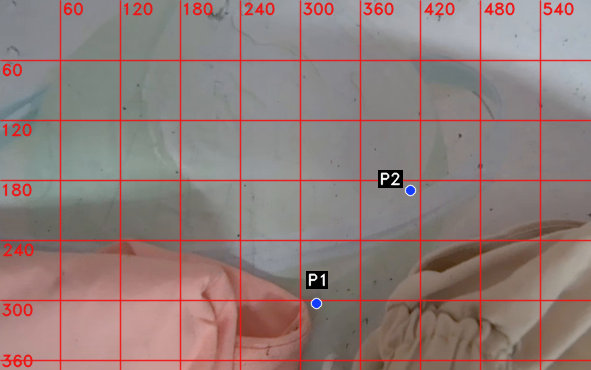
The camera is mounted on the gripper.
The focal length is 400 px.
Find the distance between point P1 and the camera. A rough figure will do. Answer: 204 millimetres
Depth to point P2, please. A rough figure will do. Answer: 207 millimetres
